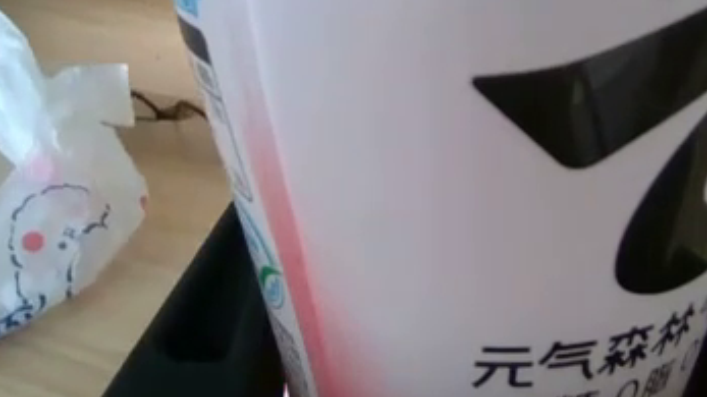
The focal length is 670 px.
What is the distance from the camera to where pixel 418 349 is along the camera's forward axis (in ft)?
0.230

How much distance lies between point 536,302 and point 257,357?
3.7 centimetres

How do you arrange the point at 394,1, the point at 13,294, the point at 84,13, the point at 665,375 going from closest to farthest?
1. the point at 394,1
2. the point at 665,375
3. the point at 13,294
4. the point at 84,13

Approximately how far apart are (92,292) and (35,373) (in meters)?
0.080

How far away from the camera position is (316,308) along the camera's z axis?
7.3 cm

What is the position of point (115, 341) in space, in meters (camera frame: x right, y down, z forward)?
(-0.143, 0.087, 0.426)

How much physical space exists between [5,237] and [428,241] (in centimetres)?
41.0

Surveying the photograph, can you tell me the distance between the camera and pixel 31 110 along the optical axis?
45.7 centimetres

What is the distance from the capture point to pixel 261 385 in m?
0.086

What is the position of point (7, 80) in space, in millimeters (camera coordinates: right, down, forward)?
(-227, -79, 466)

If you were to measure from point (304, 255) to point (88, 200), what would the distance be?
1.343ft

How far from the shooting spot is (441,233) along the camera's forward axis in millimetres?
61

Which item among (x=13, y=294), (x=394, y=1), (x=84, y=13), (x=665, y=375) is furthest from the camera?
(x=84, y=13)

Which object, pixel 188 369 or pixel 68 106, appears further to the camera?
pixel 68 106

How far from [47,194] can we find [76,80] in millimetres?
107

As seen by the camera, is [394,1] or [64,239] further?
[64,239]

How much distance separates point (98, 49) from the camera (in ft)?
2.304

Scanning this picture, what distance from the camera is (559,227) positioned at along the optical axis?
6.0 cm

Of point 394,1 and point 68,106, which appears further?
point 68,106

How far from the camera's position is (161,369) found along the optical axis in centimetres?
8.3

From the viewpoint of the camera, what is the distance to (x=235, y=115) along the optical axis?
0.209ft

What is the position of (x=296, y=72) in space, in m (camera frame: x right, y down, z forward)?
(-0.005, -0.010, 0.056)

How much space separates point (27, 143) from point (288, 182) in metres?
0.432
